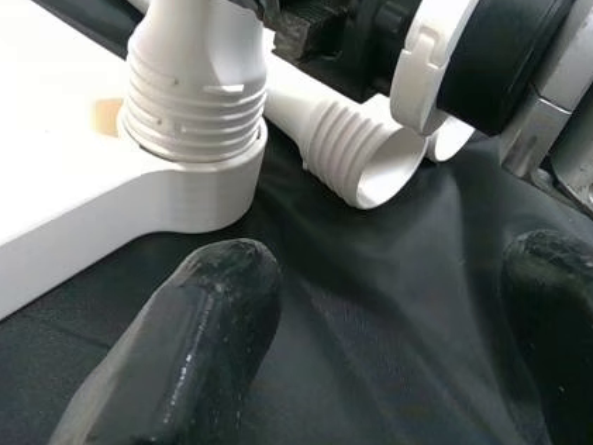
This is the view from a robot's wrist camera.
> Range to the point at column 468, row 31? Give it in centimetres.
11.5 cm or so.
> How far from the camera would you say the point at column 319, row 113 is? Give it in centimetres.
Roughly 26.6 cm.
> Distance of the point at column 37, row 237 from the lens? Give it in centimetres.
Approximately 19.1 cm.
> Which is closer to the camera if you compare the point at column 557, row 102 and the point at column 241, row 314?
The point at column 241, row 314 is nearer the lens.
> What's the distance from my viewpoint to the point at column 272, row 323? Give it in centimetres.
Its depth is about 9.9 cm.
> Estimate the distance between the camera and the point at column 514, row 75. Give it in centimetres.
The camera is 11.4 cm from the point at column 514, row 75.
